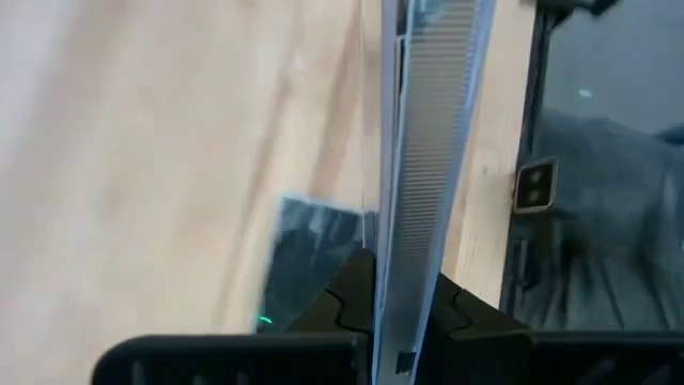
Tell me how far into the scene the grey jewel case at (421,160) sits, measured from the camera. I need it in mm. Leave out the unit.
56
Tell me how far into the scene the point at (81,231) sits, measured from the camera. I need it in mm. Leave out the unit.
265
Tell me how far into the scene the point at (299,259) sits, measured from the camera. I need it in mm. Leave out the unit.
292
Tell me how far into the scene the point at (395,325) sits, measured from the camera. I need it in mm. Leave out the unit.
69
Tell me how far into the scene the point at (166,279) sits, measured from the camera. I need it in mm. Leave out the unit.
271
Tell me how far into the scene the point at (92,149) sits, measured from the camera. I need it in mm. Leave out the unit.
278
